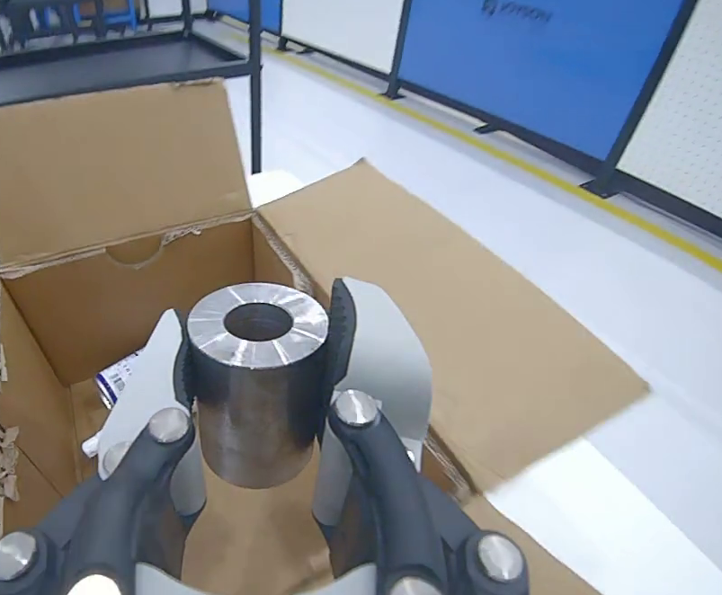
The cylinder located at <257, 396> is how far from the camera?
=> 10.0 centimetres.
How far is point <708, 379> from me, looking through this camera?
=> 144.0 centimetres.
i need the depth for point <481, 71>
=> 258.0 centimetres.
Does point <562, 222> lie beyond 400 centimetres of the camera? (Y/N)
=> N.
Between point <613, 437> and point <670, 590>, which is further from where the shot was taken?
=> Point <613, 437>.
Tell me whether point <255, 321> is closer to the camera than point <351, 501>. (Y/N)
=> N.
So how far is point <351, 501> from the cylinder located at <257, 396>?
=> 3.2 centimetres.
